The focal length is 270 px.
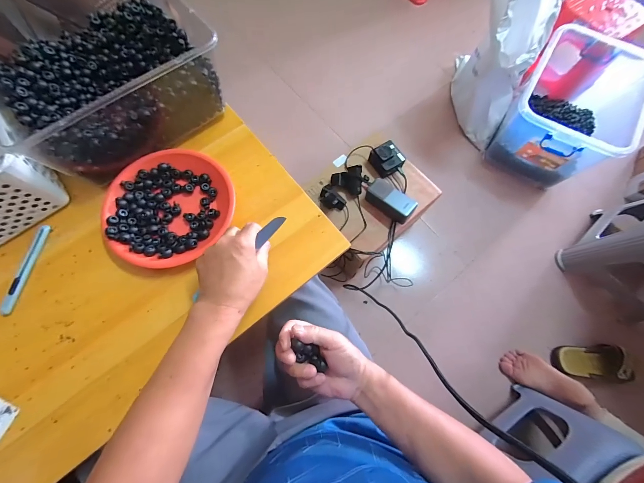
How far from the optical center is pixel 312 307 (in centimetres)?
54.5

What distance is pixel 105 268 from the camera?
0.41m

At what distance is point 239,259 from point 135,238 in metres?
0.19

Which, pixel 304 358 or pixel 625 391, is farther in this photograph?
pixel 625 391

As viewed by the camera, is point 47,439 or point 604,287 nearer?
point 47,439

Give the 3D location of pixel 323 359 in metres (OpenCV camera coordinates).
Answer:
(0.002, 0.155, 0.361)

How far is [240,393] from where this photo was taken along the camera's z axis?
84.6 centimetres

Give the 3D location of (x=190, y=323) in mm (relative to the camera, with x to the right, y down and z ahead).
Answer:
(-153, 96, 320)

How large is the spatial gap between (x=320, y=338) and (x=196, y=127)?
1.367ft

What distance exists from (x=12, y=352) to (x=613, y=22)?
1960mm

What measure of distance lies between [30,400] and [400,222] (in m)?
0.74

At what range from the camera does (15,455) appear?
34.7 centimetres

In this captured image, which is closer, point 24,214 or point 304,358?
point 304,358

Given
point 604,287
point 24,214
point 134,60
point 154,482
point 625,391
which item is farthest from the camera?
point 604,287

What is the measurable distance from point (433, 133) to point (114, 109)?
1.08m

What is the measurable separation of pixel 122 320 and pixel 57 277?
4.81 inches

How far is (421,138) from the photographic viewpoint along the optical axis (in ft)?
3.73

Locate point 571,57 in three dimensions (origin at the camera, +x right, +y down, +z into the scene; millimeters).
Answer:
(977, -720, 1077)

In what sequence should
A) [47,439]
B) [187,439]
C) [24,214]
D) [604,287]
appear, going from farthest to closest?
1. [604,287]
2. [24,214]
3. [47,439]
4. [187,439]

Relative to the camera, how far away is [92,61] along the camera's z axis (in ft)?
1.50

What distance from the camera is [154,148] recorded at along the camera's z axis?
464 millimetres

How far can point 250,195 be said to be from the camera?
454 millimetres

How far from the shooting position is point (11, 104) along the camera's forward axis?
38.7 cm
